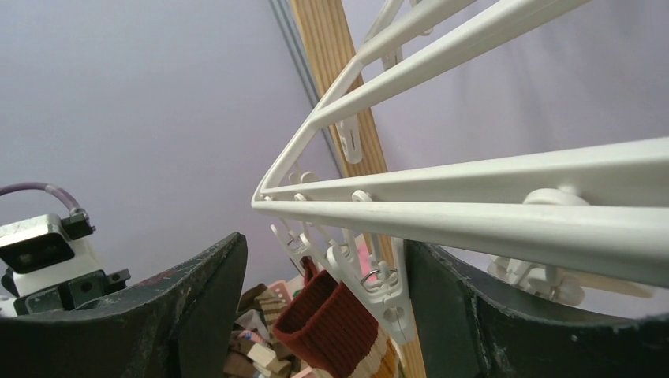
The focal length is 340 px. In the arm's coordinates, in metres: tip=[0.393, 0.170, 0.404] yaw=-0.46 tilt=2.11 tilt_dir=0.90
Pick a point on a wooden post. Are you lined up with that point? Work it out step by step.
Wooden post: at (323, 57)
Spot straight below the gripper: (334, 262)
Offset right in the image ≈ 0.025 m (as if seen from straight overhead; perspective puts the point's pixel left of the landing spot)
Offset up in the image ≈ 0.228 m
Image right, in the arm's axes = (cos(yaw), sin(yaw)) = (cos(-0.46), sin(-0.46)) = (0.896, -0.444)
Image up, in the arm's axes = (-sin(yaw), cos(yaw)) = (0.444, 0.896)
Move = offset right × image right + offset up × image up = 0.025 × (0.896, -0.444) + 0.228 × (0.444, 0.896) = (0.124, 0.193) m
New position = tip + move = (0.393, 0.170) + (0.124, 0.193) = (0.517, 0.363) m
Length of the move = √(0.124² + 0.193²) = 0.229 m
Lined up (within 0.02 m)? 0.229 ≥ 0.02, so no
